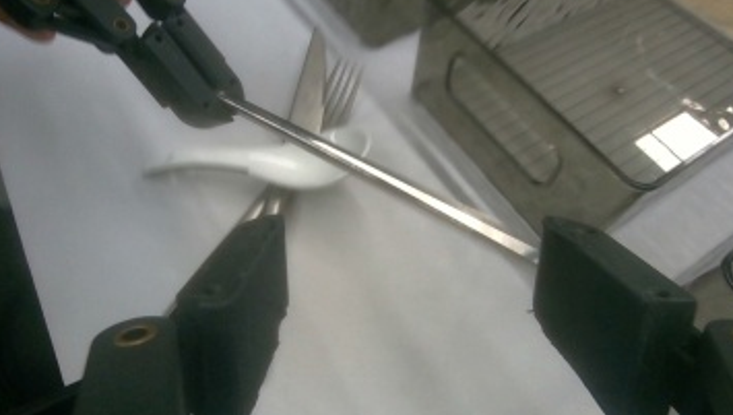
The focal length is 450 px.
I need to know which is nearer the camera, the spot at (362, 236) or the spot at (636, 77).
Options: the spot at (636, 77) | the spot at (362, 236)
the spot at (362, 236)
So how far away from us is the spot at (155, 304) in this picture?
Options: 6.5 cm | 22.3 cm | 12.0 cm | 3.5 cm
22.3 cm
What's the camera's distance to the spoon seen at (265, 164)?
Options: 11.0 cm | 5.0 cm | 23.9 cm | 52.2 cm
23.9 cm
